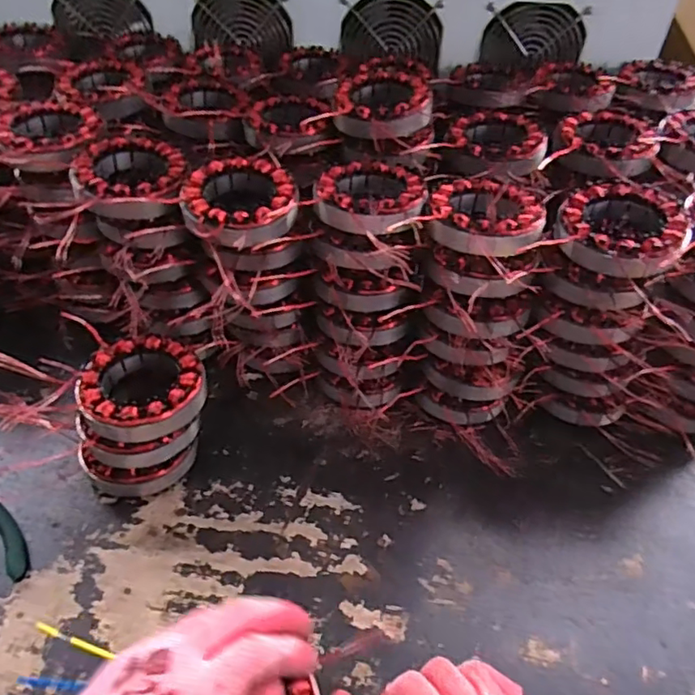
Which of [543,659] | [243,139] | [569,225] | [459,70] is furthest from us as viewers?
[459,70]

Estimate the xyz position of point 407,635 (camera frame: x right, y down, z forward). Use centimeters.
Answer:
(4.0, 19.1, 38.0)

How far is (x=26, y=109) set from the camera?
1.622ft

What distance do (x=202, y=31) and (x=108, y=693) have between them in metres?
0.652

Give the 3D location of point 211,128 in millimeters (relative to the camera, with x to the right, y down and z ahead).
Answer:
(-126, -203, 532)

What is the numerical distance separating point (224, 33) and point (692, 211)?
52.7 cm

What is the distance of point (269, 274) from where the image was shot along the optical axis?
46.9 cm

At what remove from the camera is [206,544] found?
42.4 centimetres

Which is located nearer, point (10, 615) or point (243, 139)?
point (10, 615)

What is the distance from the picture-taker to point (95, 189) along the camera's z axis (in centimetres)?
42.9

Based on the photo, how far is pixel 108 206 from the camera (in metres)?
0.415

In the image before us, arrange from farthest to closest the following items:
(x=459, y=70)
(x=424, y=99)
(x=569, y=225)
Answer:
(x=459, y=70) → (x=424, y=99) → (x=569, y=225)

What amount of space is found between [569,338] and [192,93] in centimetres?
42.6

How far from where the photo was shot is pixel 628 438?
0.499 metres

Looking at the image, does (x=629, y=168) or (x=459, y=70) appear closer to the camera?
(x=629, y=168)

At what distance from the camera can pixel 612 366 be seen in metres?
0.458

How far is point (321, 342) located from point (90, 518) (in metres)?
0.229

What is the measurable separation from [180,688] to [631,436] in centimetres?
41.0

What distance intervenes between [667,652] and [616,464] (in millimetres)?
148

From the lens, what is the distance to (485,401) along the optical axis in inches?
19.06

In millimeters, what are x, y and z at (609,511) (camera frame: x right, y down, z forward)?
(209, 131, 459)

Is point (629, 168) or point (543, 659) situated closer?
point (543, 659)

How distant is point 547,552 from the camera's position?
1.412 feet
